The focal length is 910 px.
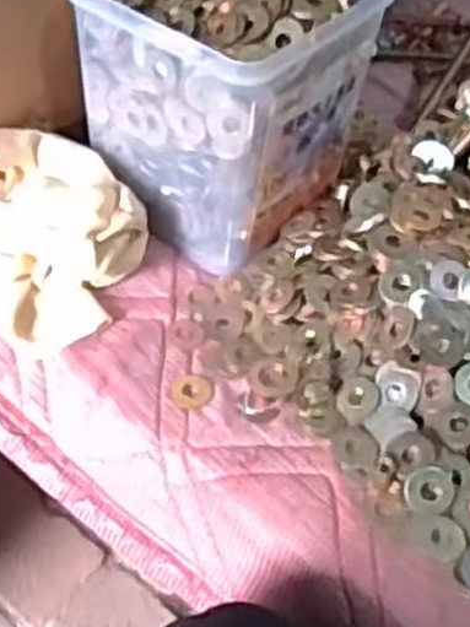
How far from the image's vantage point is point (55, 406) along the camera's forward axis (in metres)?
0.539

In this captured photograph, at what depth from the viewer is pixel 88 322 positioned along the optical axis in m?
0.546

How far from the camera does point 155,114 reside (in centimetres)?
53.9

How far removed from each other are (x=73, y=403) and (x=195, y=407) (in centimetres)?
7.4

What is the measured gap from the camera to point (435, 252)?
54.8 centimetres

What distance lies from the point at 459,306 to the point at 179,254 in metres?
0.184

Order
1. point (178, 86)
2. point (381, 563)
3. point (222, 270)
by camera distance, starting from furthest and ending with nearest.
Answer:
point (222, 270) > point (178, 86) > point (381, 563)

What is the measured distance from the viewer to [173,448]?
1.664 ft

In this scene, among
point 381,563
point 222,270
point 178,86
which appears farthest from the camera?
point 222,270

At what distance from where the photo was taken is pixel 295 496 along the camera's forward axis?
0.484 meters

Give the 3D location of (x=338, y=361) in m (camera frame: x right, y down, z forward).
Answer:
(0.060, 0.028, 0.537)

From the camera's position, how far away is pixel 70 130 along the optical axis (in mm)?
628

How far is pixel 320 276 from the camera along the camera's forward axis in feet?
1.868

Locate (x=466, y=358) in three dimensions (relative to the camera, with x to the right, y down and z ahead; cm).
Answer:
(12.7, 2.5, 51.4)

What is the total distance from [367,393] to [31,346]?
0.201 meters

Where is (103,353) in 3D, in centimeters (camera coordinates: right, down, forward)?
(-7.9, 2.4, 53.9)

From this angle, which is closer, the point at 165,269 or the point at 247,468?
the point at 247,468

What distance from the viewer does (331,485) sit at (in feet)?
1.614

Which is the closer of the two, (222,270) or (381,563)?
(381,563)

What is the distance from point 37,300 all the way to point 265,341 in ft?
0.469

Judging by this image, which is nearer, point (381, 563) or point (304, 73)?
point (381, 563)

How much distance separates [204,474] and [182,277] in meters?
0.144

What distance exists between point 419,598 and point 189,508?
0.431 feet
